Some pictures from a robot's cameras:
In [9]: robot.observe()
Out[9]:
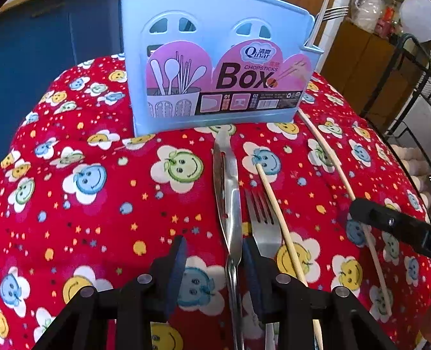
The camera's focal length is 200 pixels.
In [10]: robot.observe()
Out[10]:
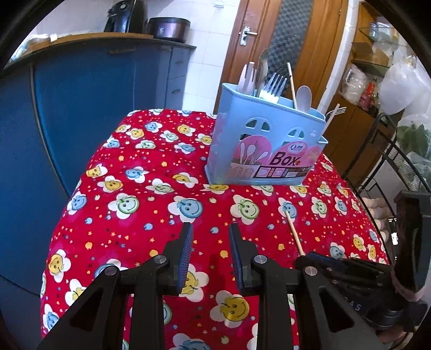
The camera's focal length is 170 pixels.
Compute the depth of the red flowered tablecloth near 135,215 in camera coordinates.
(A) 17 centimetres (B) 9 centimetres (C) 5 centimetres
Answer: A
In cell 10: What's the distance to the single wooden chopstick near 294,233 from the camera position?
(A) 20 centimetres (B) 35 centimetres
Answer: A
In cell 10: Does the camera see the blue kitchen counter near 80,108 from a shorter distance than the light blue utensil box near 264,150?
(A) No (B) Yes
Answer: A
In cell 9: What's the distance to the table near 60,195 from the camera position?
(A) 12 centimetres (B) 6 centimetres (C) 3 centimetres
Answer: A
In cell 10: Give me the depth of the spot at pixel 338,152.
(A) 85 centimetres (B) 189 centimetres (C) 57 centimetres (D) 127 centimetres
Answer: A
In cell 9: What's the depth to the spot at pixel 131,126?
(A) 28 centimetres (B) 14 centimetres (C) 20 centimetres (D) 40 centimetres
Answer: C
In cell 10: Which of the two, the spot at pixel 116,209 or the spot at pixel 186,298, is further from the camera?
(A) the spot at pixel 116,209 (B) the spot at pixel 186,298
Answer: A
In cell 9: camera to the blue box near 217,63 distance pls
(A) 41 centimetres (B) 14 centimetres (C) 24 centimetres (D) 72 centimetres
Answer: B
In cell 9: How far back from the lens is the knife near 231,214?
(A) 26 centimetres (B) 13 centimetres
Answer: B
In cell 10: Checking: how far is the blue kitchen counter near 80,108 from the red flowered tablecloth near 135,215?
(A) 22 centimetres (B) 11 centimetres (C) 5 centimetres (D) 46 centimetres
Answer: D
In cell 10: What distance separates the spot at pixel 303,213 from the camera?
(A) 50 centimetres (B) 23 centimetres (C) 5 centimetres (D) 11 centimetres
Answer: B
